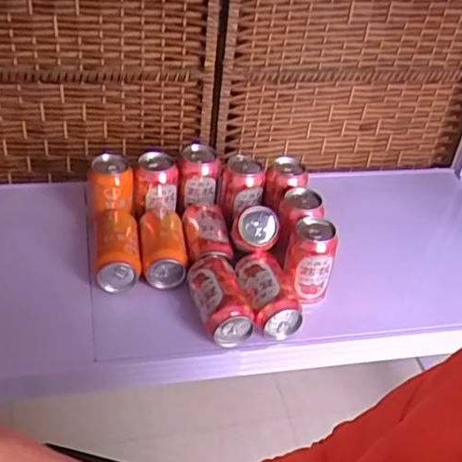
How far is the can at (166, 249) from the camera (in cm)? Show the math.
Edge pixels: (160, 208), (166, 289)
Real span ~ 11.7 cm
Span in pixels = sqrt((166 - 160)**2 + (289 - 208)**2) = 81 px
Focal length ~ 600 px
Distance = focal length * real span / span in pixels = 600 * 11.7 / 81 = 86.7 cm
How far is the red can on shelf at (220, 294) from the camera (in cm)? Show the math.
Edge pixels: (200, 258), (239, 344)
Real span ~ 12.4 cm
Span in pixels = sqrt((239 - 200)**2 + (344 - 258)**2) = 94 px
Distance = focal length * real span / span in pixels = 600 * 12.4 / 94 = 79.1 cm
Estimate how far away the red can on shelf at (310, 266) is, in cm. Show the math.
Edge pixels: (323, 217), (302, 304)
Real span ~ 12.1 cm
Span in pixels = sqrt((323 - 302)**2 + (304 - 217)**2) = 89 px
Distance = focal length * real span / span in pixels = 600 * 12.1 / 89 = 81.6 cm
